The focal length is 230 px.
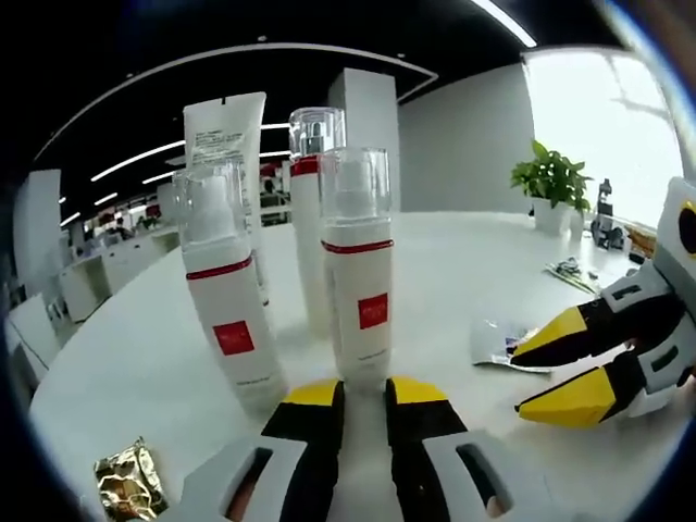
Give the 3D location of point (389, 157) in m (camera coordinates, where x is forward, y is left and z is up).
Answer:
(2.579, -0.379, 1.462)

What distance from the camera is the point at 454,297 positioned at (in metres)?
0.223

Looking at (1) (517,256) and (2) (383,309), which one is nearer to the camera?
(2) (383,309)

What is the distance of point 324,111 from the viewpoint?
5.07 inches

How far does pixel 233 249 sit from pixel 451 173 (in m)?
3.125

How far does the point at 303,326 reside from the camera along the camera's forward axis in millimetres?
188

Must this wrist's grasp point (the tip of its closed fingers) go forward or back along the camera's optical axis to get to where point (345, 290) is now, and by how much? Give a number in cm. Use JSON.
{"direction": "back", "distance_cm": 2.7}

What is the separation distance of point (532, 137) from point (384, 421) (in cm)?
266.1

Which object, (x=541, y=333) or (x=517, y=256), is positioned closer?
(x=541, y=333)

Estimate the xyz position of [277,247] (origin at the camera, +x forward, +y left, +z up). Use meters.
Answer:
(0.474, 0.175, 0.060)

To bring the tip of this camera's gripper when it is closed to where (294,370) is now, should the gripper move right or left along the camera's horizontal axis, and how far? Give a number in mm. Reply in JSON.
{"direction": "left", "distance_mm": 40}

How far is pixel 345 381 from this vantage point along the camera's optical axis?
11.9cm

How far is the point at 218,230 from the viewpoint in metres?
0.074

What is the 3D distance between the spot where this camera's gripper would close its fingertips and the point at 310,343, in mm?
54

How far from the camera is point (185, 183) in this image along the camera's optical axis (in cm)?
6.4

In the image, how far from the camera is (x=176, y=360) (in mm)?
133

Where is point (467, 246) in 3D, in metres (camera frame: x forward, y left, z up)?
(0.427, -0.217, 0.058)

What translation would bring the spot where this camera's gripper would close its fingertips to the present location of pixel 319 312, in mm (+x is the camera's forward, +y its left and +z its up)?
(47, 28, 22)

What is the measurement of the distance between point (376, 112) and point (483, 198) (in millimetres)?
1649

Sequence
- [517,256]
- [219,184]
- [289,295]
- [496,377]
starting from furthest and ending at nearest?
[517,256], [289,295], [496,377], [219,184]

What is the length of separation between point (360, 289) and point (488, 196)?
9.026 feet

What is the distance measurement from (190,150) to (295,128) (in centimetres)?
7.4

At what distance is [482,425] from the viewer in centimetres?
8.7

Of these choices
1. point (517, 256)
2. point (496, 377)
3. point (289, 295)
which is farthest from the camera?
point (517, 256)

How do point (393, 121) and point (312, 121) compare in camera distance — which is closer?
point (312, 121)

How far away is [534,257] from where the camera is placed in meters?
0.351

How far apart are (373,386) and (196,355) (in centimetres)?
14.2
